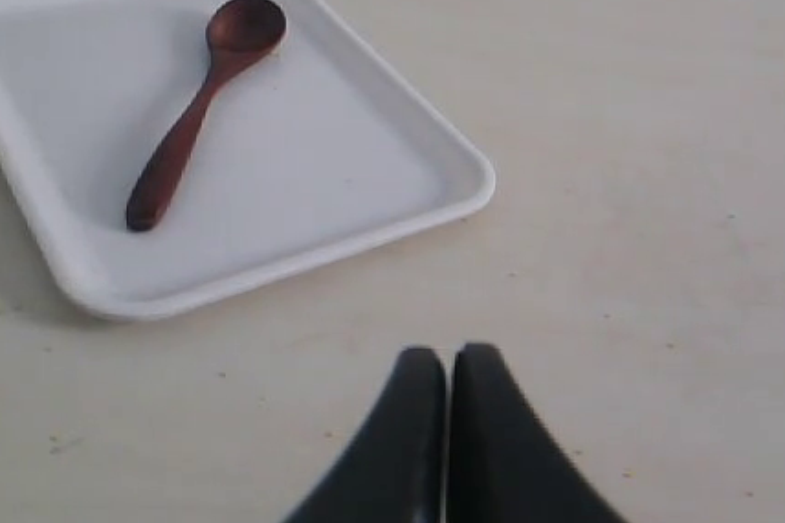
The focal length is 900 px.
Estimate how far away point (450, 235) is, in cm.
40.6
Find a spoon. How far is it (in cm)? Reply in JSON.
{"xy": [246, 28], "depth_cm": 50.0}
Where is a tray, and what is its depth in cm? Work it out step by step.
Position in the image: (323, 160)
Edge pixels: (6, 174), (372, 50)
Size in the image = sqrt((372 - 6)^2 + (174 - 50)^2) = 386 px
True size ≈ 20.1 cm
Depth = focal length * true size / size in the image = 900 * 20.1 / 386 = 46.9 cm
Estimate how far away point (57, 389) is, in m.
0.309
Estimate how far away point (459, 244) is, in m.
0.403
